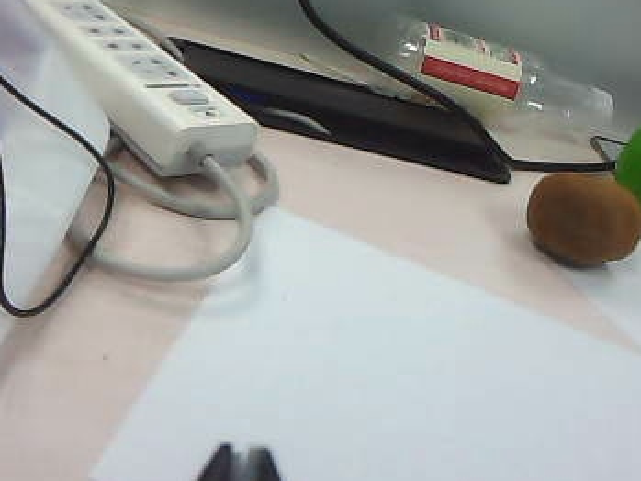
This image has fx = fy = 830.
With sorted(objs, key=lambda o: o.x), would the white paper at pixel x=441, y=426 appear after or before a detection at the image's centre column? After.
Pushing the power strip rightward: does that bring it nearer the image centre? Yes.
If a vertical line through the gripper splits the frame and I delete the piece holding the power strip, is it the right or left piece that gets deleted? Left.
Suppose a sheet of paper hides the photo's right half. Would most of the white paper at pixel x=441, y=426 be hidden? Yes.
